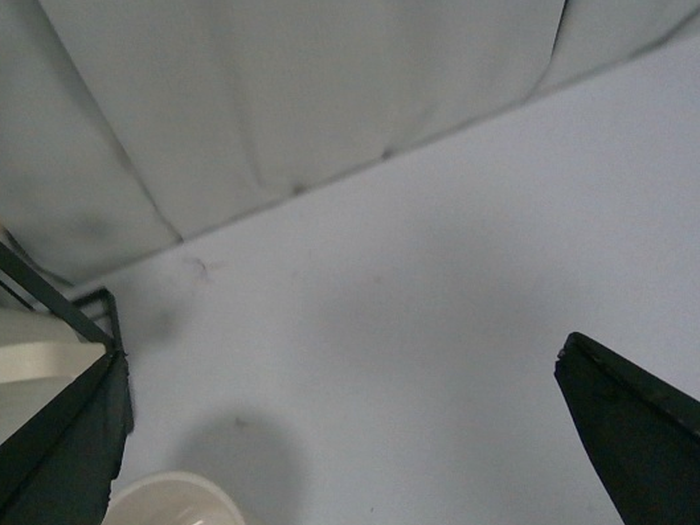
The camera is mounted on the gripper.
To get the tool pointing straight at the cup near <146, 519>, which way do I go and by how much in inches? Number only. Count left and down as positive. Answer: (3.3, 8.8)
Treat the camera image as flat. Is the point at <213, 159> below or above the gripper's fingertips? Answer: above
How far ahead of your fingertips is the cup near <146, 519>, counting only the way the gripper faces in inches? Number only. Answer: 4.0
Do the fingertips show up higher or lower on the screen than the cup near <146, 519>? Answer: higher
